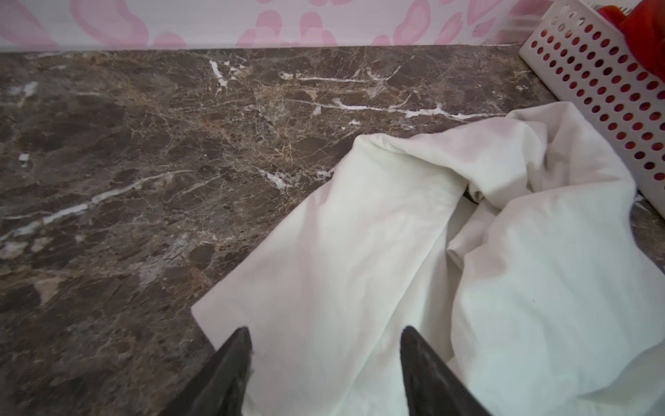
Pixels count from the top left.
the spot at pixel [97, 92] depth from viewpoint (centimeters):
20.5
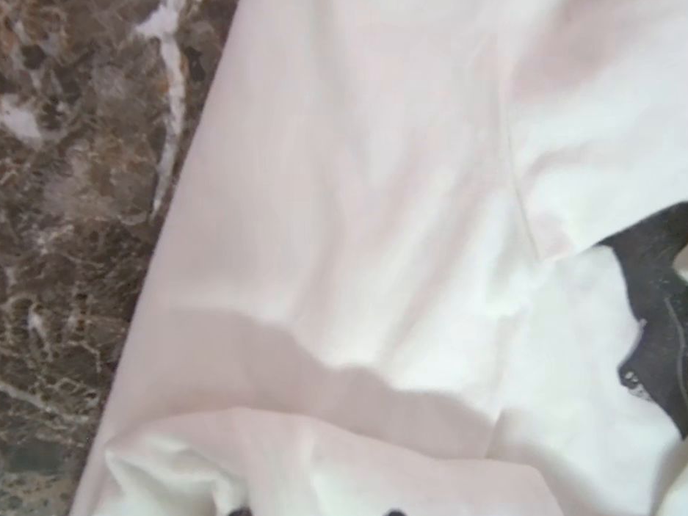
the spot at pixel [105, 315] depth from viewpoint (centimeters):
13.1
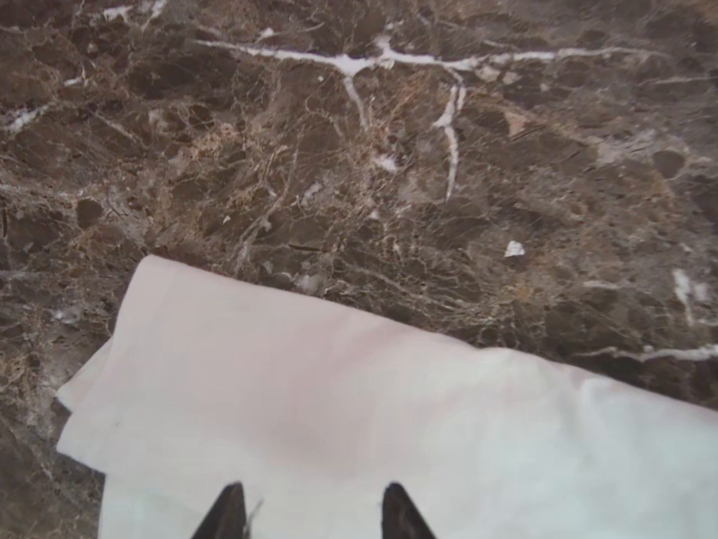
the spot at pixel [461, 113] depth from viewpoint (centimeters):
23.6
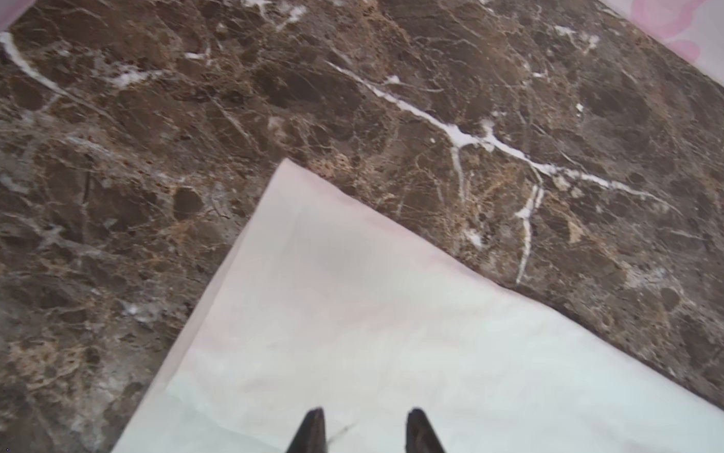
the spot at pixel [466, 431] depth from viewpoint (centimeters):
19.2
